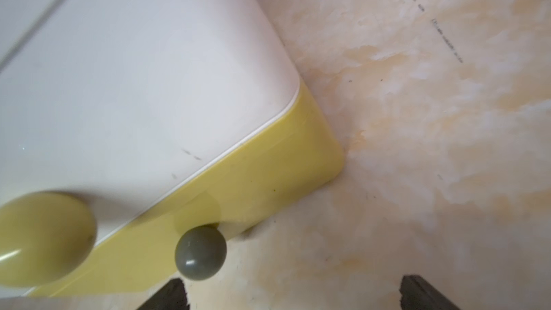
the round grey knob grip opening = 0.03 m
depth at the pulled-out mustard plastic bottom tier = 0.11 m
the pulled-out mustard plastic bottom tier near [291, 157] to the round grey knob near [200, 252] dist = 0.07 m
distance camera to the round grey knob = 0.13 m
